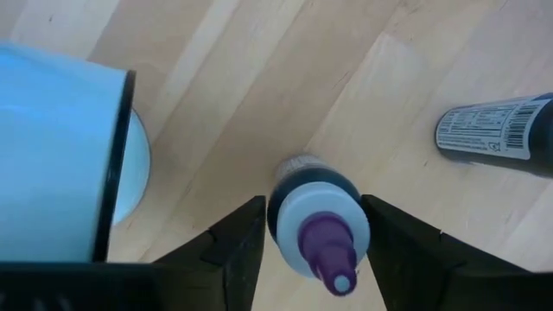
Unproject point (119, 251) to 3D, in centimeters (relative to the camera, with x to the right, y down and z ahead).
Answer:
(-10.1, 5.9, 17.5)

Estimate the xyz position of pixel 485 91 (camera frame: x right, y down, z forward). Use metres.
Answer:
(0.126, -0.041, 0.169)

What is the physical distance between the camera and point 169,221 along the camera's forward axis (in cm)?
17.5

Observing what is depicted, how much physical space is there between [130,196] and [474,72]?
0.22 m

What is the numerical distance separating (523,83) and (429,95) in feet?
0.19

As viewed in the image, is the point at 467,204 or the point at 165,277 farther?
the point at 467,204

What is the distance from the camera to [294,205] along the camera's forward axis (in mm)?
79

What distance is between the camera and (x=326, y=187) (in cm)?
8.2

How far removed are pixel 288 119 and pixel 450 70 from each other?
0.10m

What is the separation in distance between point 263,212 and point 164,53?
0.12 m

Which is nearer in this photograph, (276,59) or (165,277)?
(165,277)

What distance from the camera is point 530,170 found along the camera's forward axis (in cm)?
11.7

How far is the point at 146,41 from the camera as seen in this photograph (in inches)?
6.55

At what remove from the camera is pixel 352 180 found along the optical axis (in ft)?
0.57

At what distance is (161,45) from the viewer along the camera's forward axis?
16.7 centimetres

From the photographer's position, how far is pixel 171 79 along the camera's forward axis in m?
0.17

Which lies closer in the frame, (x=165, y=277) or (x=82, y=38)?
(x=165, y=277)

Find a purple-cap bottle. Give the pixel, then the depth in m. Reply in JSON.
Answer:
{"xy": [319, 229], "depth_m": 0.073}
